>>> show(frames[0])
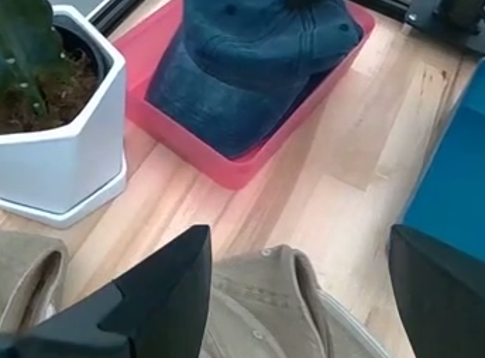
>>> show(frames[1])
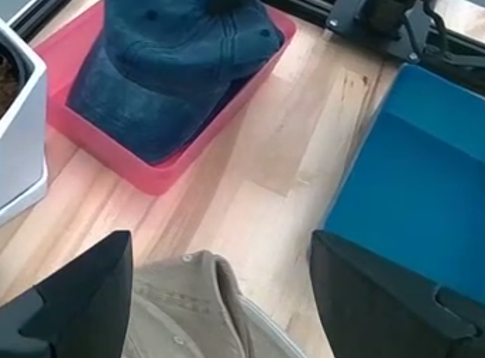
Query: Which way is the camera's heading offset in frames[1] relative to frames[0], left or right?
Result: Right.
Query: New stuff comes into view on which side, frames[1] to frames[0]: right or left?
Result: Left.
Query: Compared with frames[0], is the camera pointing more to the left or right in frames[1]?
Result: Right.
